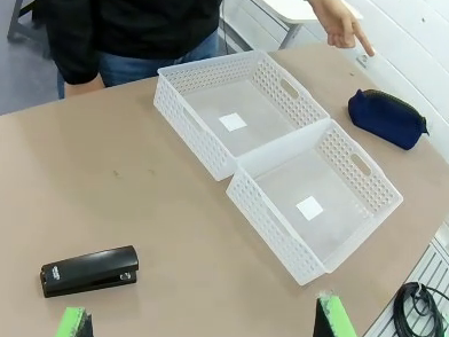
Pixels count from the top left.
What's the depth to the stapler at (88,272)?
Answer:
Roughly 46.4 cm
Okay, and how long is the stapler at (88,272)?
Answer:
Roughly 11.5 cm
